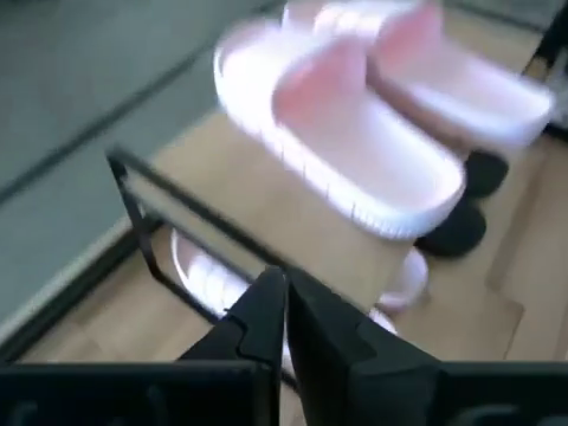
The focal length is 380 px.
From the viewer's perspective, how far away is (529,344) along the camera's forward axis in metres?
0.40

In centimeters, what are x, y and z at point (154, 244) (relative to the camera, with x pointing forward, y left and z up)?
(44.6, 15.5, -3.7)

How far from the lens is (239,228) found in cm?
26.5

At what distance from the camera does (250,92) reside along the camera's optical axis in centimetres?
29.4

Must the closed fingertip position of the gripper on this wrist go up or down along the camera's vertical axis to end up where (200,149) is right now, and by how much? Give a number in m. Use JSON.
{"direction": "up", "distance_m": 0.074}

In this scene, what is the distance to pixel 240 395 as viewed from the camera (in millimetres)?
35

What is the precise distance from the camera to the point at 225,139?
329mm

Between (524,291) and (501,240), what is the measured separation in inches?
2.56

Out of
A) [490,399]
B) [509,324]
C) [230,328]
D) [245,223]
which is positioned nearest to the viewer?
[490,399]

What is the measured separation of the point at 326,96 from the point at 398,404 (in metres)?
0.31

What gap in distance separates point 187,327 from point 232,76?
258mm

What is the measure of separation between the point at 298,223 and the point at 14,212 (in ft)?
5.43

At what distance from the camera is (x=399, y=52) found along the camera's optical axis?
1.251 feet

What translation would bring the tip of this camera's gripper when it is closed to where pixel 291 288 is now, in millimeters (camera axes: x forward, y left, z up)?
(-18, -2, 2)

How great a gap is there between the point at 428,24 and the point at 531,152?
0.965 ft

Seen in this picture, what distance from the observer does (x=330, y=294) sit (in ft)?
0.28

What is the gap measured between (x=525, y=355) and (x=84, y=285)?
0.47 m

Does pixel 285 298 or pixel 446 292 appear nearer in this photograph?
pixel 285 298

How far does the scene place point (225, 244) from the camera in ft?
0.87

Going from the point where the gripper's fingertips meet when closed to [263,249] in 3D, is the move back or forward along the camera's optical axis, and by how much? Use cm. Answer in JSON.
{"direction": "forward", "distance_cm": 14.6}

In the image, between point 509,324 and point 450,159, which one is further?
point 509,324

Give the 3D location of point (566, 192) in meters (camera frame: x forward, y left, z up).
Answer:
(0.527, -0.363, 0.027)

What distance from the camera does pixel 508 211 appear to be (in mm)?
501

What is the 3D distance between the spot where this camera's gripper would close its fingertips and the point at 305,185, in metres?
0.20

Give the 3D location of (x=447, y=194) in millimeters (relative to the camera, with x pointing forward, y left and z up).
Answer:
(274, -112, 13)

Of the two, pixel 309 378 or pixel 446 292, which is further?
pixel 446 292

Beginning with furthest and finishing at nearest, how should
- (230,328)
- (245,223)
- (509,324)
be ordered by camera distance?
1. (509,324)
2. (245,223)
3. (230,328)
